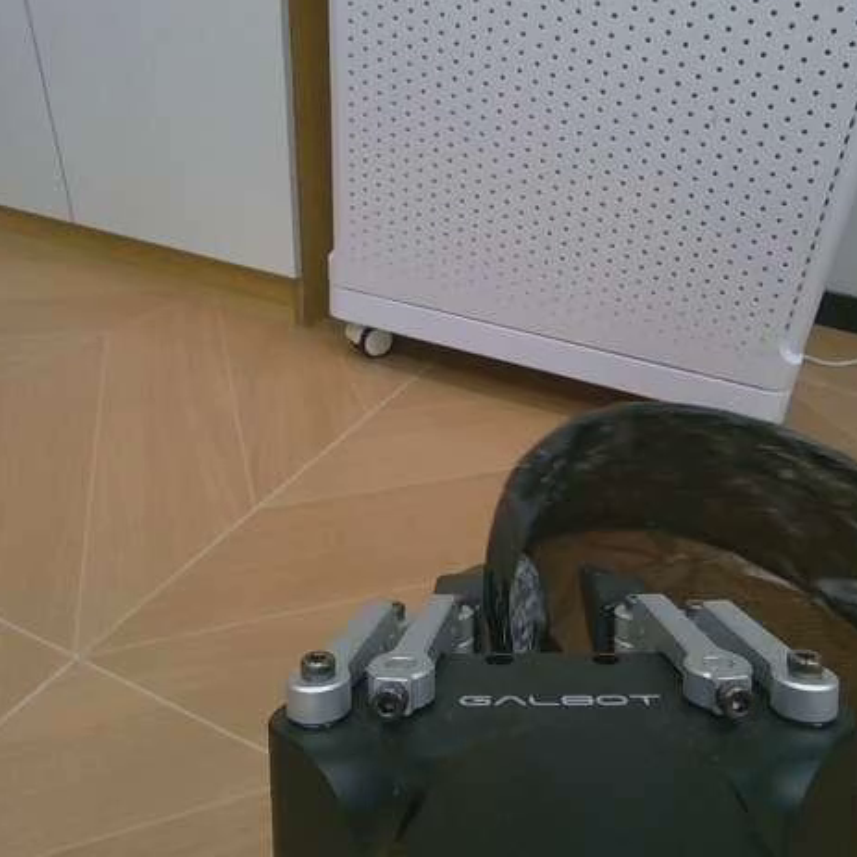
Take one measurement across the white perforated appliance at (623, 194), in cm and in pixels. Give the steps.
Actual size ≈ 53.3 cm
Edge pixels: (335, 194), (852, 194)
Size in the image = 852 - 335 = 517 px
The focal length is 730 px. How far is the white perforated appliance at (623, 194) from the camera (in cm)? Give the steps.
Depth = focal length * actual size / size in the image = 730 * 53.3 / 517 = 75.3 cm
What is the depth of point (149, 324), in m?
0.937
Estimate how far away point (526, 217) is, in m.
0.758
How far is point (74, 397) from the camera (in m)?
0.777
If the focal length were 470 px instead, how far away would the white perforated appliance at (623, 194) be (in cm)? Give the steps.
Depth = focal length * actual size / size in the image = 470 * 53.3 / 517 = 48.5 cm
